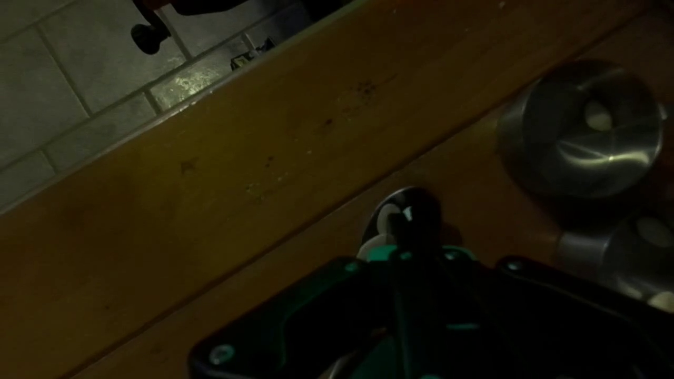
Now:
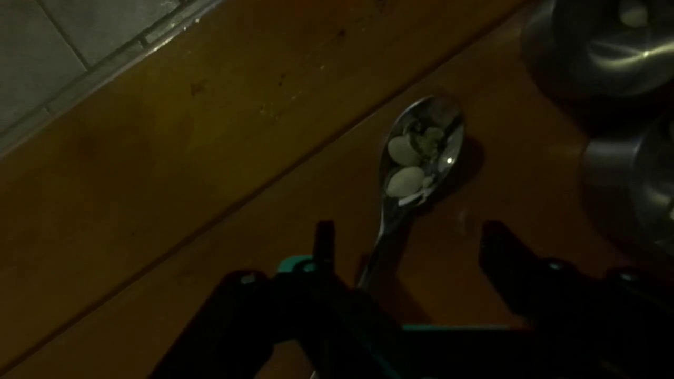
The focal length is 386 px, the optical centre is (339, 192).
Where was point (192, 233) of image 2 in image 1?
[169, 309]
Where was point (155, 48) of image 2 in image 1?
[150, 127]
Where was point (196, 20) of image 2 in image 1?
[192, 102]
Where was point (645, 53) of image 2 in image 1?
[610, 157]
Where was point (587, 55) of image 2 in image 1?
[557, 152]
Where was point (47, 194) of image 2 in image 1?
[26, 262]
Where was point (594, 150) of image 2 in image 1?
[567, 241]
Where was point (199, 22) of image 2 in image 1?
[195, 104]
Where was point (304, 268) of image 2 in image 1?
on the gripper
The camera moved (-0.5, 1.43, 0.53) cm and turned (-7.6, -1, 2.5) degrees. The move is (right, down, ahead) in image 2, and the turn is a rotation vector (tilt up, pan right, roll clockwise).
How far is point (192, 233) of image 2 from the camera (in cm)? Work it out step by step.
Match in image 1: (169, 309)
Lens distortion: small
With the camera's turn undone = (169, 309) rotated by (7.6, 1, -2.5) degrees = (186, 261)
Parallax in y = 261 - 233 = 28 px
Pixels from centre = 261 - 192 = 69 px
Depth = (focal length * move down - pixels from centre * move ahead) / parallax = (386 * 1.43 - 69 * 0.53) / 28 = (551.98 - 36.57) / 28 = 515.41 / 28 = 18.4 cm
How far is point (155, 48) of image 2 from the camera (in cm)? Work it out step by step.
Match in image 1: (150, 127)
Lens distortion: small
With the camera's turn undone = (150, 127) rotated by (7.6, 1, -2.5) degrees = (149, 82)
Parallax in y = 82 - 48 = 34 px
Pixels from centre = 82 - 192 = -110 px
Depth = (focal length * move down - pixels from centre * move ahead) / parallax = (386 * 1.43 - (-110) * 0.53) / 34 = (551.98 - (-58.3)) / 34 = 610.28 / 34 = 17.9 cm
